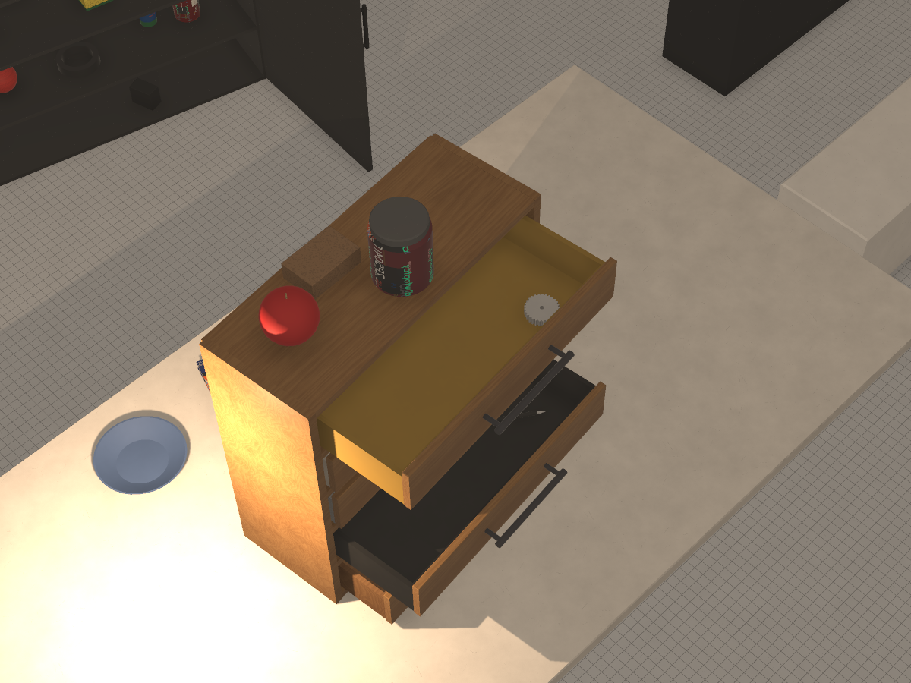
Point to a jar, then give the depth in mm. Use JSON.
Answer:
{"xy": [401, 247], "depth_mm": 2102}

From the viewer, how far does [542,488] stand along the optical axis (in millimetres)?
2606

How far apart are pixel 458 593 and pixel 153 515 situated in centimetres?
52.1

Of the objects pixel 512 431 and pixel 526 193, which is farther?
pixel 512 431

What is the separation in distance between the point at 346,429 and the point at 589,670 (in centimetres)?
113.2

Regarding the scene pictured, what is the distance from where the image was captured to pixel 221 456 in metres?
2.651

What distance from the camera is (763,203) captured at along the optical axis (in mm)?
2981

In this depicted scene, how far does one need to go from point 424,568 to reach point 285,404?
1.434ft

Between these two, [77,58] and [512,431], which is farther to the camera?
[77,58]

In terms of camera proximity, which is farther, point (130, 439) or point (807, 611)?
point (807, 611)

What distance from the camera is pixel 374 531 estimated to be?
242.4 centimetres

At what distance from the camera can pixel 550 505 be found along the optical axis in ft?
8.485

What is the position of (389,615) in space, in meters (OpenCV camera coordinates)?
(-0.102, 0.421, 2.421)

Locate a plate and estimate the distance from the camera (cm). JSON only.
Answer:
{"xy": [140, 455], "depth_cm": 264.8}

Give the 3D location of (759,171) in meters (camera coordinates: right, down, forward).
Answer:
(0.751, -0.419, 3.884)

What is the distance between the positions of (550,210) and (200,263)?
108.6 cm

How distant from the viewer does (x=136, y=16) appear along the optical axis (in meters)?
3.732

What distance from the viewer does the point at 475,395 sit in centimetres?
212.6

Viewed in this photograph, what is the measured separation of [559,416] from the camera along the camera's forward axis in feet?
8.364
